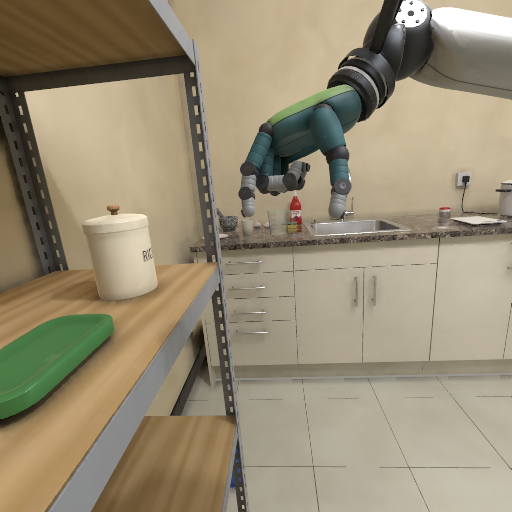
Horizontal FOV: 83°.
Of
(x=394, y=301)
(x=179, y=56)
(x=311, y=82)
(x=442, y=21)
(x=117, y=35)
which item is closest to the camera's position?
(x=442, y=21)

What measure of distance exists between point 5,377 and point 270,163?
0.337 metres

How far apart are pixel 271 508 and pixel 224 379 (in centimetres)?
70.3

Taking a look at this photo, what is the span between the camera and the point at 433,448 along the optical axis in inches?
50.54

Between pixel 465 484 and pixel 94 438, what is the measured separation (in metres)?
1.517

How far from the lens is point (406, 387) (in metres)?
1.657

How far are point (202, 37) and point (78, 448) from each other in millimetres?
2231

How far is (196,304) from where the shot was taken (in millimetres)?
497

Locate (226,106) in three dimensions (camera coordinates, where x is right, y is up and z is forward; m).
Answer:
(-0.197, 1.000, 1.913)

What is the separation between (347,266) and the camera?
60.15 inches

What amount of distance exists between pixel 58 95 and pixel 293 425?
1.660 metres

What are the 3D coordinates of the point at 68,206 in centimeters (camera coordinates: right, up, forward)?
(-55.1, 14.5, 84.0)

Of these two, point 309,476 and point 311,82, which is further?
point 311,82

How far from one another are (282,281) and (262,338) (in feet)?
1.221

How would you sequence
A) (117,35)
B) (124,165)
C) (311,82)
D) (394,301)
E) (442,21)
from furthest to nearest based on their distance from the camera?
(311,82) → (394,301) → (124,165) → (117,35) → (442,21)

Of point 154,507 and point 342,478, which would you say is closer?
point 154,507

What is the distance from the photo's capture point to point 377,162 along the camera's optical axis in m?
1.936

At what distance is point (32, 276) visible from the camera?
705mm

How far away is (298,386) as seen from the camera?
1734mm

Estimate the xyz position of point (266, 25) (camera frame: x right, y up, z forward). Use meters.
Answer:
(0.065, 1.435, 1.779)

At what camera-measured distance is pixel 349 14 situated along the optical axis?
1.735 metres

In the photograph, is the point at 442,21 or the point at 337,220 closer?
the point at 442,21

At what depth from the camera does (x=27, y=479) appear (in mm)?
196
